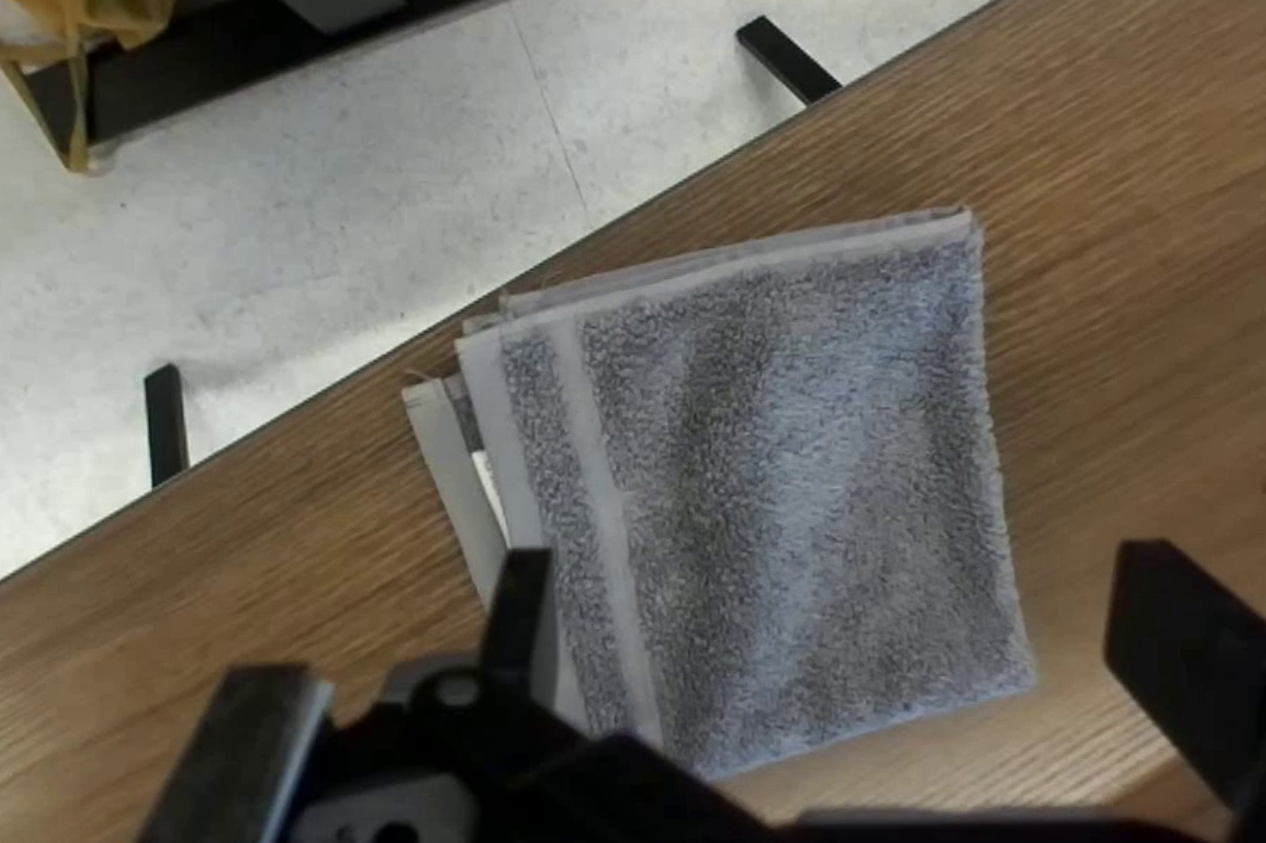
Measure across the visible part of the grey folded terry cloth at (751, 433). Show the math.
Actual size ≈ 19.3 cm
Edges: (708, 251), (827, 745)
Size in pixels = √((827 − 708)² + (745 − 251)²) = 508 px
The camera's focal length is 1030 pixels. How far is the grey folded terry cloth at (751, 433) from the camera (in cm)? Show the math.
Depth = focal length × actual size / size in pixels = 1030 × 19.3 / 508 = 39.1 cm
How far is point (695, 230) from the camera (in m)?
0.352
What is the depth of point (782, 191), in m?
0.352
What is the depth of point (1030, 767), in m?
0.418
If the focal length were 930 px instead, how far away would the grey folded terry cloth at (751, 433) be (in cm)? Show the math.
Depth = focal length × actual size / size in pixels = 930 × 19.3 / 508 = 35.3 cm
